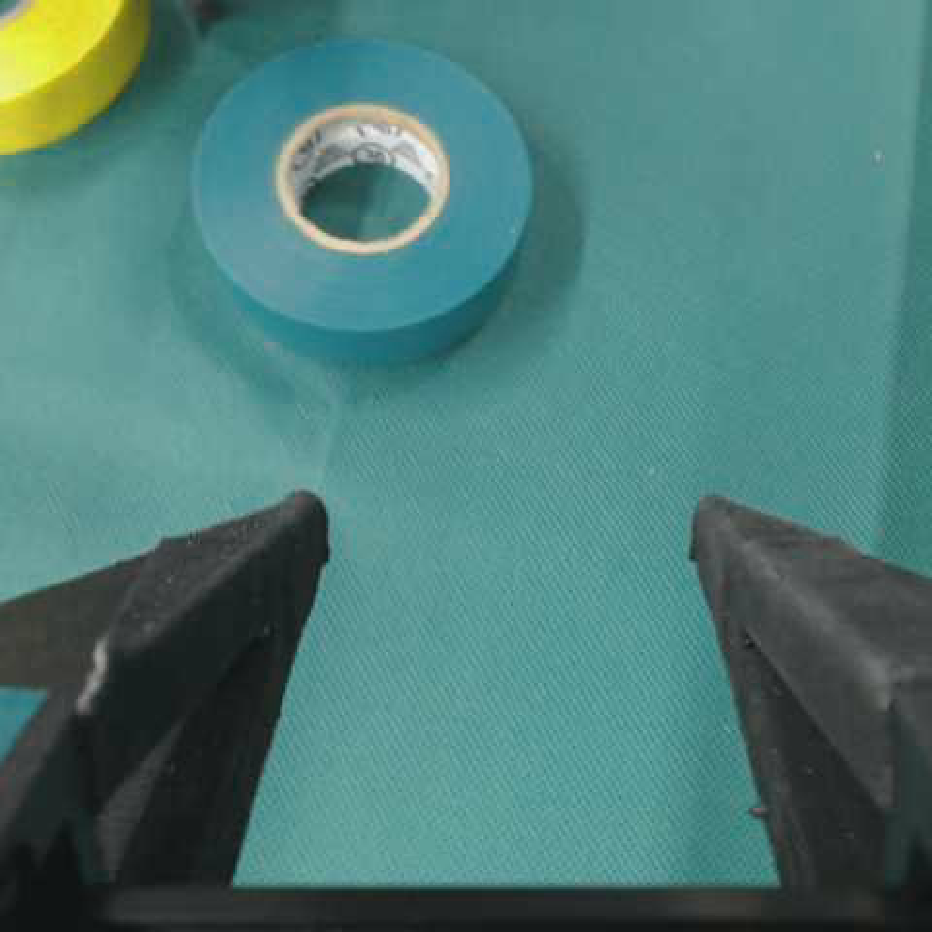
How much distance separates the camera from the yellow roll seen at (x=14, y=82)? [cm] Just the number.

27.3

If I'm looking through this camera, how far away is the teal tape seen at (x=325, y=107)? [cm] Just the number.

27.5

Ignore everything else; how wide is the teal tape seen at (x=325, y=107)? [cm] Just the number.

7.1

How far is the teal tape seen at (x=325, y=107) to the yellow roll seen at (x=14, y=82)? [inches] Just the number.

2.6

